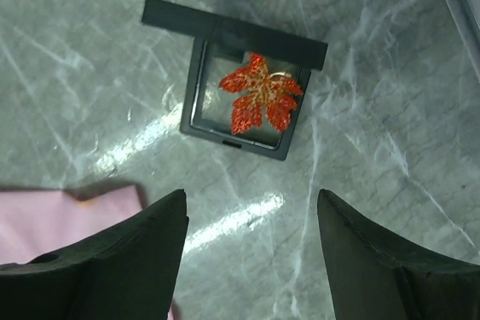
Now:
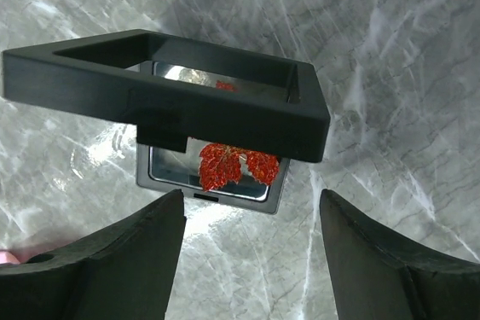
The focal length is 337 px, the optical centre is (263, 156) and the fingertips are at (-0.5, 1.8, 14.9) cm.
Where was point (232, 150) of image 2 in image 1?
[257, 102]
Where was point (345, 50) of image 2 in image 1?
[343, 36]
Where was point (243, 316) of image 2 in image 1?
[250, 259]
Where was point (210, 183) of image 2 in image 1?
[237, 127]
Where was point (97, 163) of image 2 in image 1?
[149, 115]
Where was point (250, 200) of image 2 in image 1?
[266, 148]
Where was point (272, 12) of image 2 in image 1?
[292, 6]
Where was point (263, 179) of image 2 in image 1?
[277, 126]
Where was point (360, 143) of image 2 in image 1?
[351, 108]
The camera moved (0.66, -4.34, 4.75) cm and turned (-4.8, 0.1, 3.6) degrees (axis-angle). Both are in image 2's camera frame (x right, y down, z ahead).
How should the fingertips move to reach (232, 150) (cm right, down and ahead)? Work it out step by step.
Match in image 1: (257, 102)
Lens distortion: small
Without the rotation = (257, 102) rotated by (4.8, -0.1, -3.6) degrees = (252, 73)
Shift in y = 73 − 150 = -77 px
Pixels from centre = 73 − 156 = -83 px
Depth = (focal length × move down − pixels from centre × move ahead) ÷ shift = (337 × (-4.34) − (-83) × 4.75) ÷ (-77) = (-1462.58 − (-394.25)) ÷ (-77) = -1068.33 ÷ (-77) = 13.9 cm
Right of the camera = (x − centre x) × depth ÷ focal length = (232 − 263) × 13.9 ÷ 337 = -1.3 cm
Down from the camera = (y − centre y) × depth ÷ focal length = (150 − 156) × 13.9 ÷ 337 = -0.2 cm
From the fingertips = (right, down, depth) − fingertips = (-1.3, -0.2, 13.9) − (-0.5, 1.8, 14.9) = (-0.8, -2.0, -1.0) cm
Is that point where the fingertips would close? no
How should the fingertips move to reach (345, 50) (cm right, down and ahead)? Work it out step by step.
Match in image 1: (343, 36)
Lens distortion: small
Without the rotation = (343, 36) rotated by (4.8, -0.1, -3.6) degrees = (336, -2)
Shift in y = -2 − 50 = -52 px
Pixels from centre = -2 − 156 = -158 px
Depth = (focal length × move down − pixels from centre × move ahead) ÷ shift = (337 × (-4.34) − (-158) × 4.75) ÷ (-52) = (-1462.58 − (-750.5)) ÷ (-52) = -712.08 ÷ (-52) = 13.7 cm
Right of the camera = (x − centre x) × depth ÷ focal length = (345 − 263) × 13.7 ÷ 337 = 3.3 cm
Down from the camera = (y − centre y) × depth ÷ focal length = (50 − 156) × 13.7 ÷ 337 = -4.3 cm
From the fingertips = (right, down, depth) − fingertips = (3.3, -4.3, 13.7) − (-0.5, 1.8, 14.9) = (3.8, -6.1, -1.2) cm
Is that point where the fingertips would close? no
